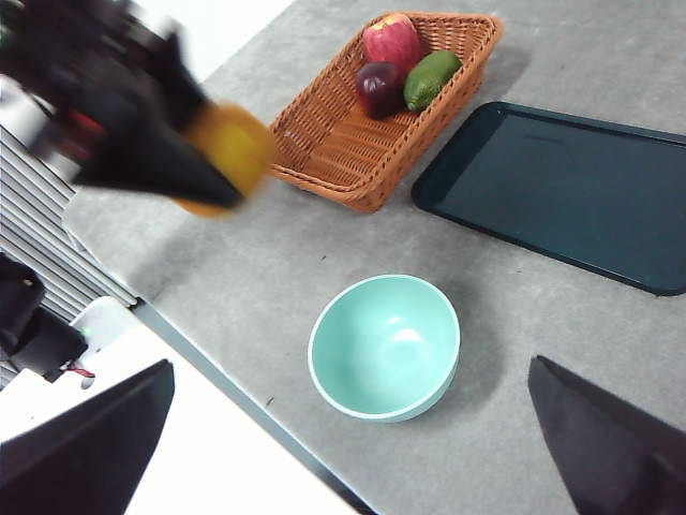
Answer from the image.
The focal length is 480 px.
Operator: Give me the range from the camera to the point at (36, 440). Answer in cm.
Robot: 8.3 centimeters
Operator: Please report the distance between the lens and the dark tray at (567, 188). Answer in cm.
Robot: 45.2 centimeters
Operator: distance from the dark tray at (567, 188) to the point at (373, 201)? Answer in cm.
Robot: 18.5 centimeters
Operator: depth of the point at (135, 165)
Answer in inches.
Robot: 9.2 inches
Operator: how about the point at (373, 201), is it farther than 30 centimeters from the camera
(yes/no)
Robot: yes
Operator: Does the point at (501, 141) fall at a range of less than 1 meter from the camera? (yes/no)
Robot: yes
